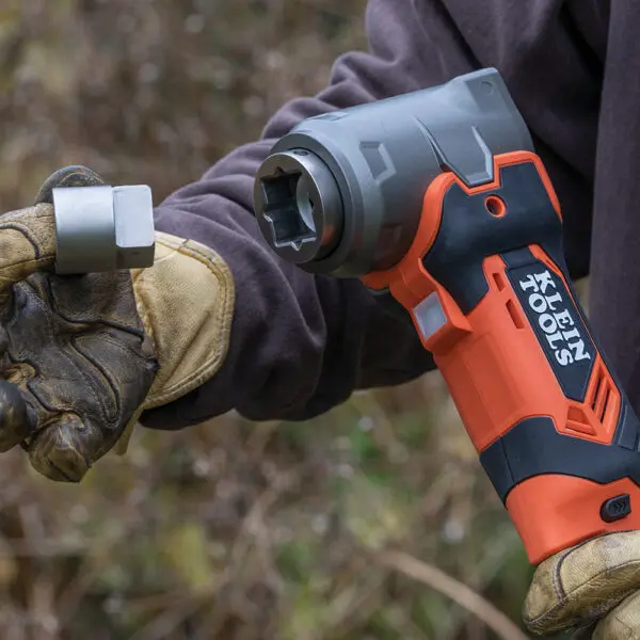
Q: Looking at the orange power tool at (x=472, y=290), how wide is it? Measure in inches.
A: Just about 3.8 in.
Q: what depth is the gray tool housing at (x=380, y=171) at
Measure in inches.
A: It's 33.2 in away.
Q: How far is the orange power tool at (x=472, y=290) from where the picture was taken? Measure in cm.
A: Around 85.0 cm.
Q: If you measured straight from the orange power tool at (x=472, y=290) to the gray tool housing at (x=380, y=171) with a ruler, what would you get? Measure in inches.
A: Close to 2.7 in.
